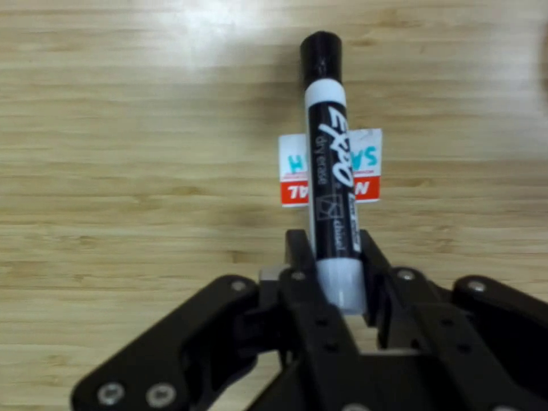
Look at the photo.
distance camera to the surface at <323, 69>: 17.4 centimeters
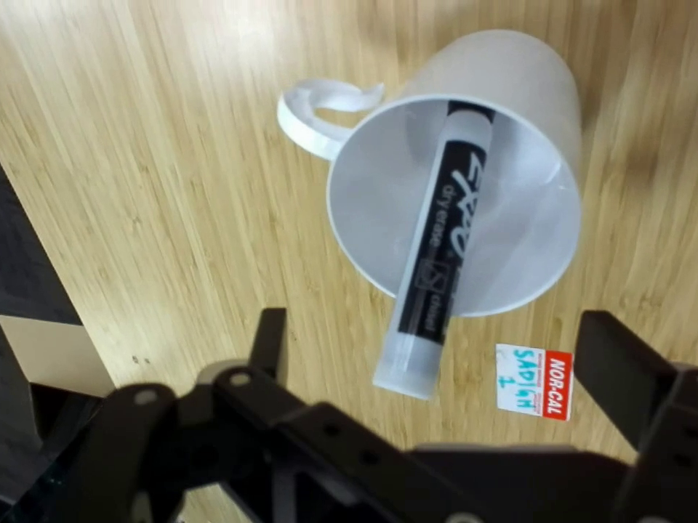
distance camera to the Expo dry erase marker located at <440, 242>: 16.1 centimeters
